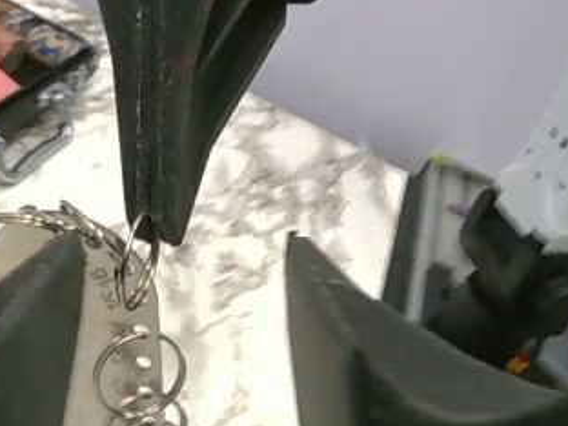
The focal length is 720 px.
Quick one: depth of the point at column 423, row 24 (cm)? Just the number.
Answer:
75.8
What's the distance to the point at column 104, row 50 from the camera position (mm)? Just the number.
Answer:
723
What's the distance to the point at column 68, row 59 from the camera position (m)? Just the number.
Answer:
0.602
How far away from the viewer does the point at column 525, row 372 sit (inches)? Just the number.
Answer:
23.9
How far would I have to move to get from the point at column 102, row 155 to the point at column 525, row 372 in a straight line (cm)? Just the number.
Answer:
39.0
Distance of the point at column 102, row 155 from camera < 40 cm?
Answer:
No
